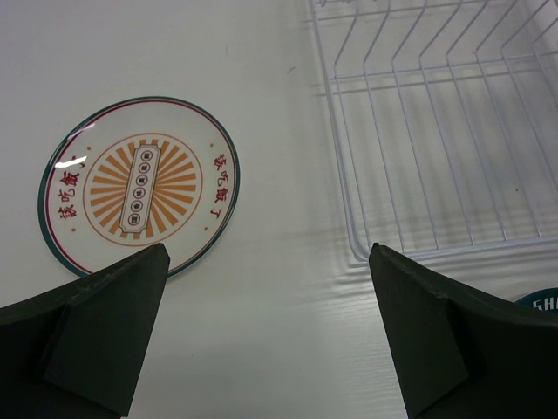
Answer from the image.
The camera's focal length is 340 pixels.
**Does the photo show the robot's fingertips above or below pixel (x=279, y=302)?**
Above.

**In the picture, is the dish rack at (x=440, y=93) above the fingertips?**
Yes.

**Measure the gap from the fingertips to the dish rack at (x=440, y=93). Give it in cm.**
About 32.7 centimeters.

